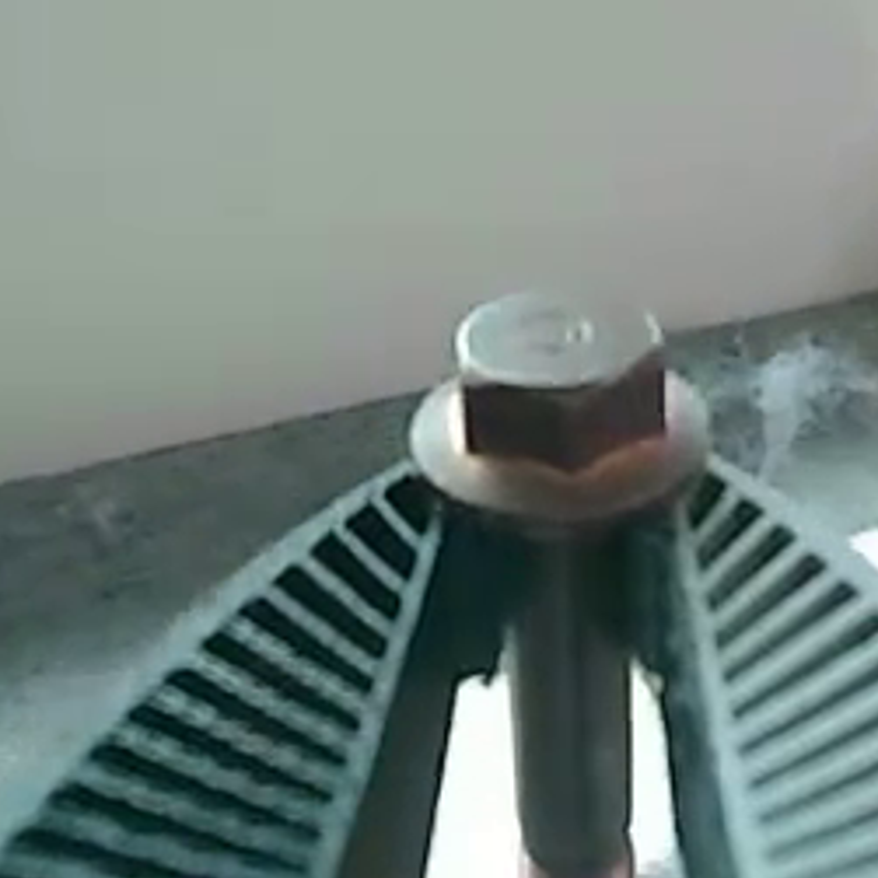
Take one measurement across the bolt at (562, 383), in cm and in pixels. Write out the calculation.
Real size ≈ 1.5 cm
Edge pixels: (461, 389), (664, 378)
Size in pixels = √((664 − 461)² + (389 − 378)²) = 203 px
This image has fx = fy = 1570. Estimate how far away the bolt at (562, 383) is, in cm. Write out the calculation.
Depth = focal length × real size ÷ size in pixels = 1570 × 1.5 ÷ 203 = 11.6 cm
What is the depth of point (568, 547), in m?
0.111
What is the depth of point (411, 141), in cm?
53.7
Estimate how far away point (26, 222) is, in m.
0.482
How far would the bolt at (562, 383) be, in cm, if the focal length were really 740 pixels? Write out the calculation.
Depth = focal length × real size ÷ size in pixels = 740 × 1.5 ÷ 203 = 5.5 cm
